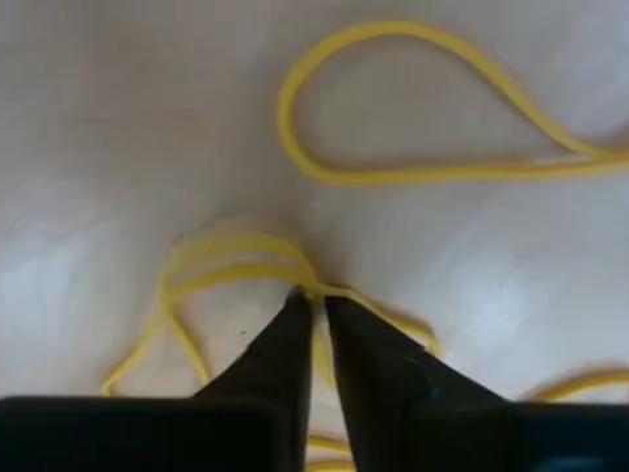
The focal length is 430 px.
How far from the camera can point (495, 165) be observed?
7.2 centimetres

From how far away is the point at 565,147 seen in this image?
0.07 m

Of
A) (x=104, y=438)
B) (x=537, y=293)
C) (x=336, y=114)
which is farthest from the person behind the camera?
(x=537, y=293)

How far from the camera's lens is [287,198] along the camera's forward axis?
71 mm

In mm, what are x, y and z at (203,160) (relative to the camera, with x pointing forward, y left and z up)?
(65, 17, 12)

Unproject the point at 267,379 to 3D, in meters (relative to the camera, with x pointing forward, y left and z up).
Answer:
(0.063, 0.007, -0.021)

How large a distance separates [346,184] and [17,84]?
2.05 inches

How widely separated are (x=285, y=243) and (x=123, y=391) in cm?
6.2

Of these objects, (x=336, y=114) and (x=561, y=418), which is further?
(x=336, y=114)

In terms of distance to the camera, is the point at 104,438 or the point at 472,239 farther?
the point at 472,239

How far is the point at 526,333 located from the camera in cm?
10.0

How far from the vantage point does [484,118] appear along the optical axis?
0.215 ft

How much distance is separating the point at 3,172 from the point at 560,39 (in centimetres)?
8.7

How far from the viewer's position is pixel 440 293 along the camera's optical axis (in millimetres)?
87

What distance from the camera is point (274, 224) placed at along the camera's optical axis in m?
0.07

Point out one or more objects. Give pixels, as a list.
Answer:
- yellow rubber band (239,268)

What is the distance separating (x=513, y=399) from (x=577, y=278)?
1.74 inches

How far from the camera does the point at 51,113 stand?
62mm
